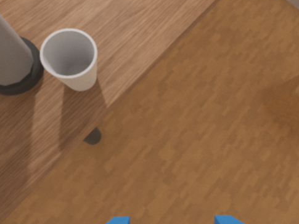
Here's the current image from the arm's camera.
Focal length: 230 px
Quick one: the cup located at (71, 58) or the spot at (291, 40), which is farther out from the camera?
The spot at (291, 40) lies farther out.
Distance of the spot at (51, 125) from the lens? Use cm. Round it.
33 centimetres from the camera.
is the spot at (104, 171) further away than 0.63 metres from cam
Yes.
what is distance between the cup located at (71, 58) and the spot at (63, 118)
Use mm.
Estimated: 90 millimetres.
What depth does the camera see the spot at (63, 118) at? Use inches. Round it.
Its depth is about 13 inches.
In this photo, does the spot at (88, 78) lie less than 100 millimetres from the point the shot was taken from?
No.
